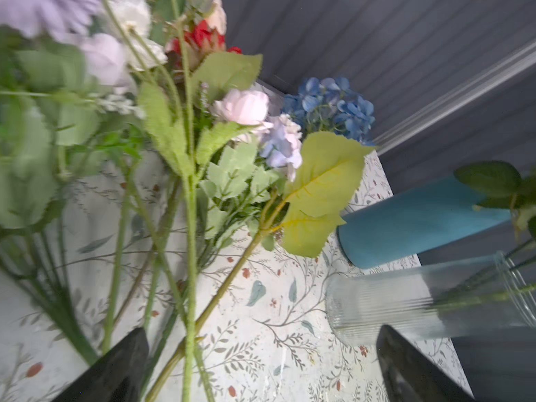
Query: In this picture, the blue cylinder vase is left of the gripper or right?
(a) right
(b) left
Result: (a) right
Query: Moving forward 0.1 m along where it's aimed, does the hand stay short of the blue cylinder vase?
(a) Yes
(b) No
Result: (a) Yes
